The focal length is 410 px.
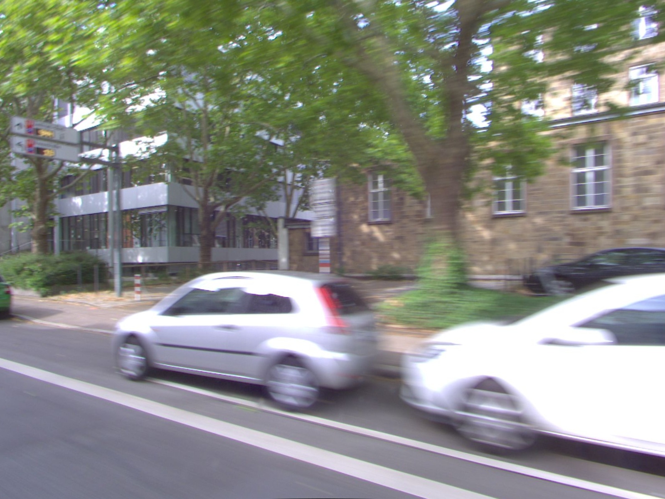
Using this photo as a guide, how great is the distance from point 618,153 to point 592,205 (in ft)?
7.90

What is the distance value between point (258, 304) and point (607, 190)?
66.3ft

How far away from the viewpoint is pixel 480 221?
866 inches

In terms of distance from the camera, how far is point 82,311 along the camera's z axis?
1236cm

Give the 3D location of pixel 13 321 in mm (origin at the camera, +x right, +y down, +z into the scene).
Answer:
(-8721, 1894, 10893)

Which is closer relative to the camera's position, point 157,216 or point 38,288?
point 38,288

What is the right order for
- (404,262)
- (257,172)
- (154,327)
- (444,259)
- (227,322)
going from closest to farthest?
(227,322) → (154,327) → (444,259) → (404,262) → (257,172)

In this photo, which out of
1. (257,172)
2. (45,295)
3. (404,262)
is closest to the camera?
(45,295)

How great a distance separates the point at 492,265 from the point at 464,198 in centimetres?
1447

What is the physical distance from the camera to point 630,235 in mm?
18774

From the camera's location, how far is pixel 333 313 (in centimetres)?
434

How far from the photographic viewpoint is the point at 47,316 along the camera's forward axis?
11.5 m

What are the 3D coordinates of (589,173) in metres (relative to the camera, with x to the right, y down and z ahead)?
(12.16, -3.47, 19.74)

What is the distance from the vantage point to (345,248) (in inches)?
1029

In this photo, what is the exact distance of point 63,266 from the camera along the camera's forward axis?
1592 cm

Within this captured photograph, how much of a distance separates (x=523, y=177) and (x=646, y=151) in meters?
8.90

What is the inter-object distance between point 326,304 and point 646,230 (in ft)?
65.2

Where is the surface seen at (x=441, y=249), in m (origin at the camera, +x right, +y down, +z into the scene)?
(2.25, 0.00, 8.47)

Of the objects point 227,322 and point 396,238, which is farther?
point 396,238

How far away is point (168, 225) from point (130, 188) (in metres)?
5.51

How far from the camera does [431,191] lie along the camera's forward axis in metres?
8.78

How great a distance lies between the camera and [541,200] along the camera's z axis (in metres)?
20.6

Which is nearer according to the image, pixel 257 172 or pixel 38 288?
pixel 38 288
